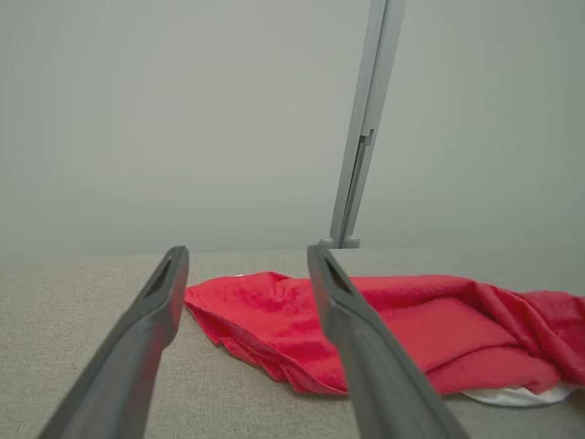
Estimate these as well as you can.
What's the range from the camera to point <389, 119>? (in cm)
Around 69.3 cm
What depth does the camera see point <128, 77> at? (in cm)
Around 52.4 cm
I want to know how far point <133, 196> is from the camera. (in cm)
Around 61.0 cm
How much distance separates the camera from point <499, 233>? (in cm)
Around 90.3 cm
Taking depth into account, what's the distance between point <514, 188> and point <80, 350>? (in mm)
Around 999 mm
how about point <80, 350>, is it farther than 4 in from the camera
Yes
